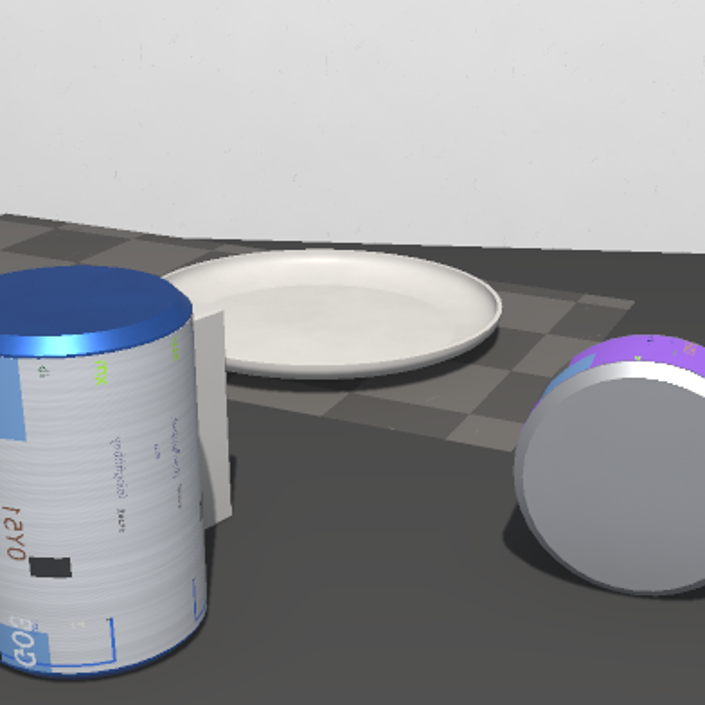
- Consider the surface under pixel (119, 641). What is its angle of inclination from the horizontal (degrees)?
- Roughly 90 degrees
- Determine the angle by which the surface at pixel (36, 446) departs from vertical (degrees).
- Roughly 0 degrees
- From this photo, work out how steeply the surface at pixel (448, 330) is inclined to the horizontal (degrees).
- Roughly 3 degrees
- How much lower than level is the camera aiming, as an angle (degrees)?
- Roughly 20 degrees
